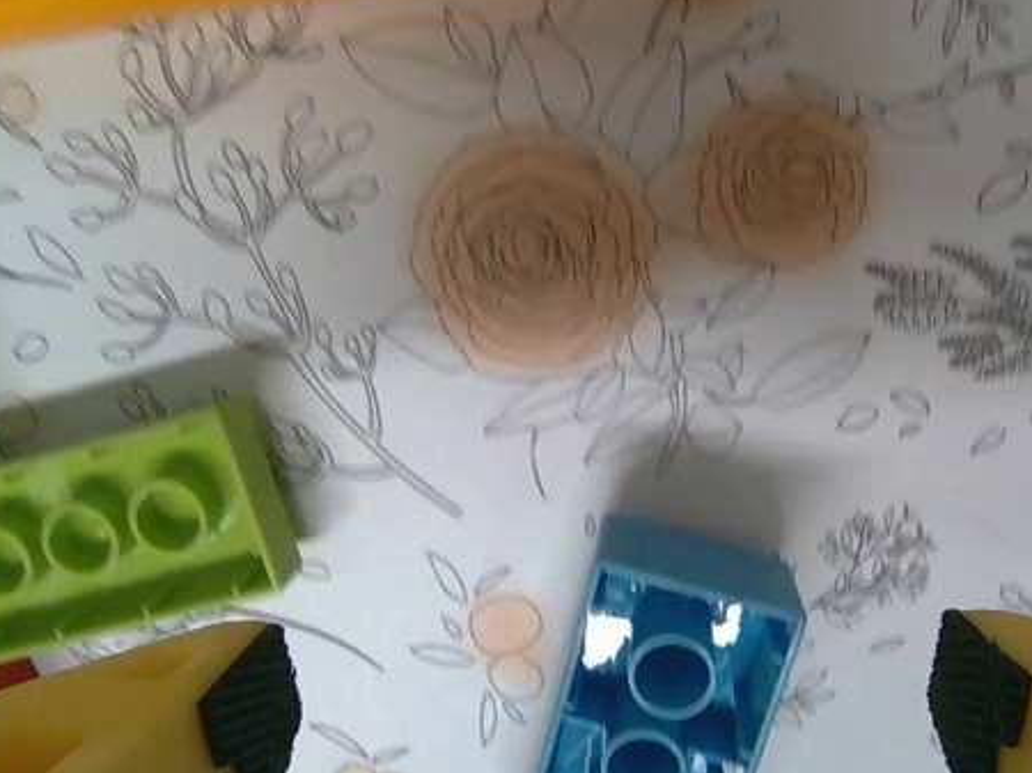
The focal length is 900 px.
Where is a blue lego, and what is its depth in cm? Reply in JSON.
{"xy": [691, 627], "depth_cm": 13.7}
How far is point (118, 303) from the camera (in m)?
0.152
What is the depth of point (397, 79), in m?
0.143
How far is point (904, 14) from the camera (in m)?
0.136
